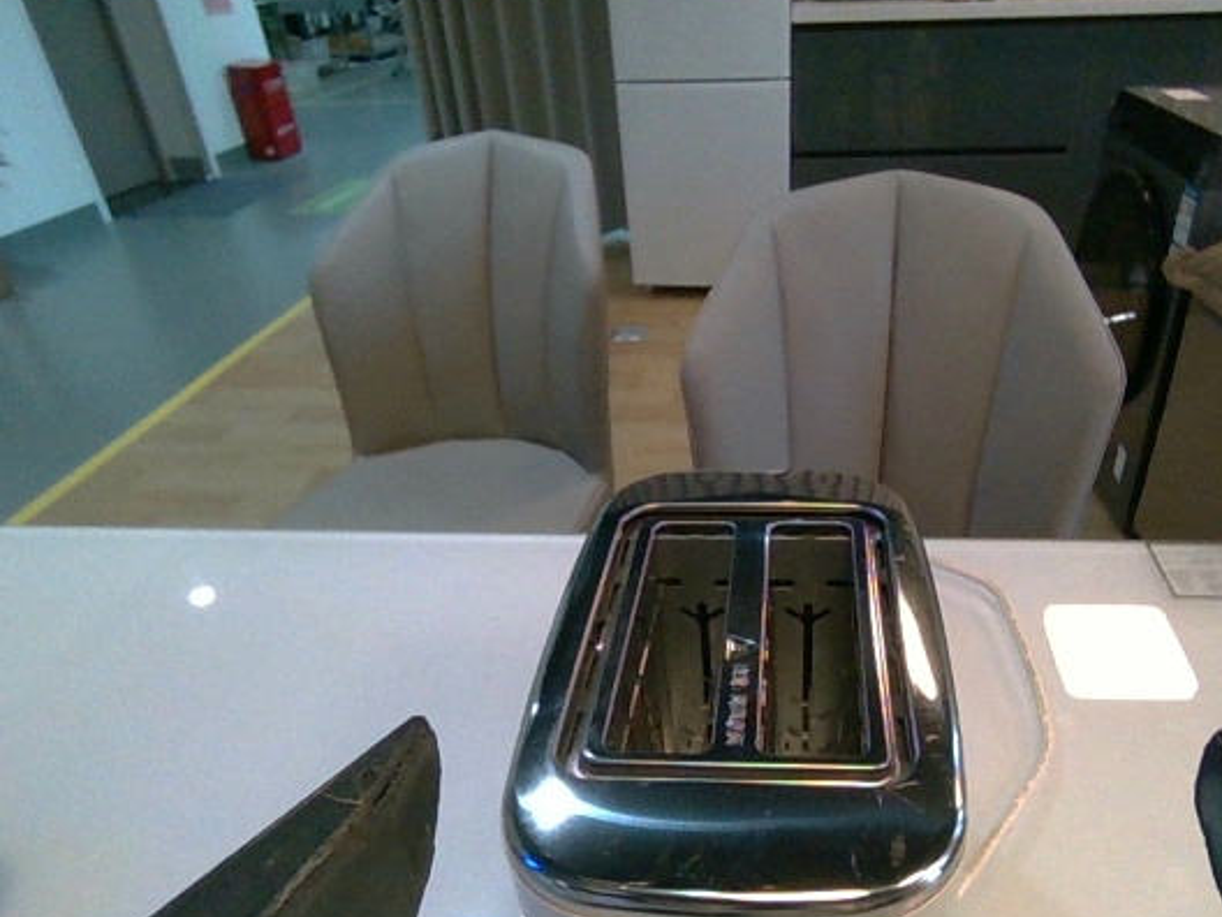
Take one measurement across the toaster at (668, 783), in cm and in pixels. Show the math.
Actual size ≈ 14.8 cm
Edge pixels: (508, 783), (963, 783)
Size in the image = 963 - 508 = 455 px
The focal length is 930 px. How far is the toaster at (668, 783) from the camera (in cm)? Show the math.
Depth = focal length * actual size / size in the image = 930 * 14.8 / 455 = 30.3 cm
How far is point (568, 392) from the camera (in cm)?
139.7
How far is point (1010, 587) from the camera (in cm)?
71.7
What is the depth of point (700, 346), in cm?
101.1
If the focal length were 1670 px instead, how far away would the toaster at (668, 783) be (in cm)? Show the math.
Depth = focal length * actual size / size in the image = 1670 * 14.8 / 455 = 54.3 cm
